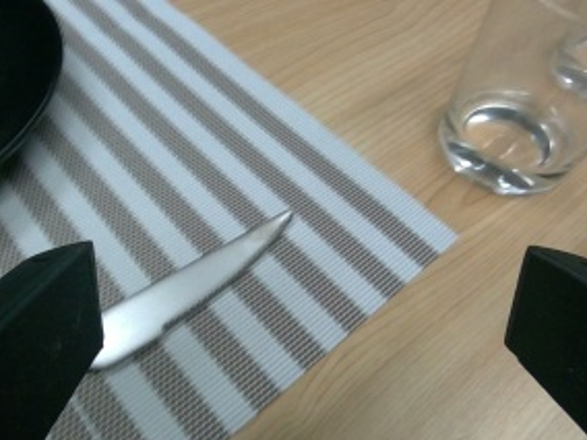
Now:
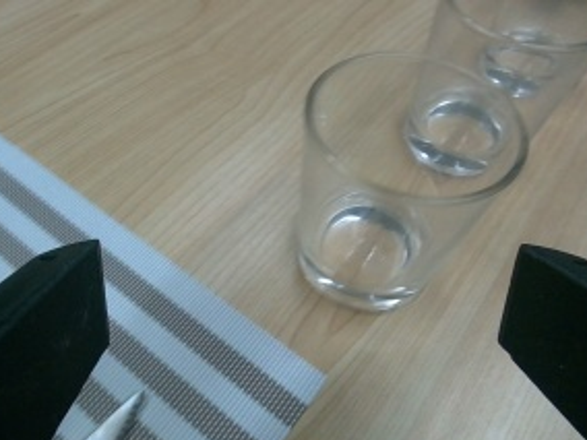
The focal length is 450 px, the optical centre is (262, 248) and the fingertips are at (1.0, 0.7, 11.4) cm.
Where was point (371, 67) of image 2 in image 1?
out of view
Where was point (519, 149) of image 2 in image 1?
out of view
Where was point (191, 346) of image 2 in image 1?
[335, 189]
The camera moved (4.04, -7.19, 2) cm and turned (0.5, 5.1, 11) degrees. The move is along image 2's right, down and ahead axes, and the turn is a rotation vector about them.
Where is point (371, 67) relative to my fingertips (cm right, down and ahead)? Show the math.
In image 1: out of view, so can't triangulate
Depth: about 17.0 cm
Right of the camera = (x - centre x) * depth / focal length = (371 - 262) * 17.0 / 450 = 4.1 cm
Down from the camera = (y - centre y) * depth / focal length = (67 - 248) * 17.0 / 450 = -6.8 cm
Offset = (right, down, depth) - fingertips = (4.1, -6.8, 17.0) - (1.0, 0.7, 11.4) = (3.1, -7.5, 5.6) cm
Between the fingers? no
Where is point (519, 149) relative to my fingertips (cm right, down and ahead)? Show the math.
In image 1: out of view, so can't triangulate
Depth: about 14.2 cm
Right of the camera = (x - centre x) * depth / focal length = (519 - 262) * 14.2 / 450 = 8.1 cm
Down from the camera = (y - centre y) * depth / focal length = (149 - 248) * 14.2 / 450 = -3.1 cm
Offset = (right, down, depth) - fingertips = (8.1, -3.1, 14.2) - (1.0, 0.7, 11.4) = (7.1, -3.8, 2.8) cm
Between the fingers? no
